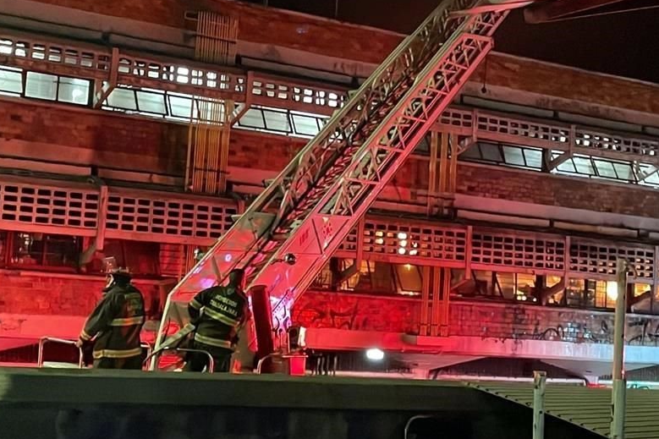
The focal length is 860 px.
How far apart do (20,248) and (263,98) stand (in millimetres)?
4049

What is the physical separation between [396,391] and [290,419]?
0.72 m

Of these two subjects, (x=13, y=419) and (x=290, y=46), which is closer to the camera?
(x=13, y=419)

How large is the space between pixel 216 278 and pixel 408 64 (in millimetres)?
4174

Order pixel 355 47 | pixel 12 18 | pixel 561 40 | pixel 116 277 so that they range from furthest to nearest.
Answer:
1. pixel 561 40
2. pixel 355 47
3. pixel 12 18
4. pixel 116 277

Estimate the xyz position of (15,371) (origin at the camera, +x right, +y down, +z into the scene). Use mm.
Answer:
(-1701, 825, 4666)

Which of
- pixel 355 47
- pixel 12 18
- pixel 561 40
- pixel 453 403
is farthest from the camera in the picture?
pixel 561 40

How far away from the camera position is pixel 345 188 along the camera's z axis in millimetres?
10448

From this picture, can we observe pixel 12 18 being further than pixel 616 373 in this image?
Yes

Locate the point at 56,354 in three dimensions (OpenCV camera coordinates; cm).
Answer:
(-400, 198, 1259)

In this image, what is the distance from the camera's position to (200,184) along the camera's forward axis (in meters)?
12.5

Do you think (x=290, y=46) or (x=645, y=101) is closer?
(x=290, y=46)

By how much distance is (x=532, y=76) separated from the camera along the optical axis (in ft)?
49.4

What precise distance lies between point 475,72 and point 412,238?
3145mm

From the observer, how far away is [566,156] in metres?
14.9

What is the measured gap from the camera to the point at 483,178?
14.8 m

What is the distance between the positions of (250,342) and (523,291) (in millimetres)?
7396

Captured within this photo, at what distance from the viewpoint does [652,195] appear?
53.1 feet

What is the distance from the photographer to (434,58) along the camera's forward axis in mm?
11171

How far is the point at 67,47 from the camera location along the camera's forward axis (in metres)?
11.6

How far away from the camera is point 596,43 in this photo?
17.4 meters

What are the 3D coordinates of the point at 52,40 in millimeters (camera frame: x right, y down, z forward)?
(-3706, -2403, 11461)

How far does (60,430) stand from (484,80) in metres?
11.3
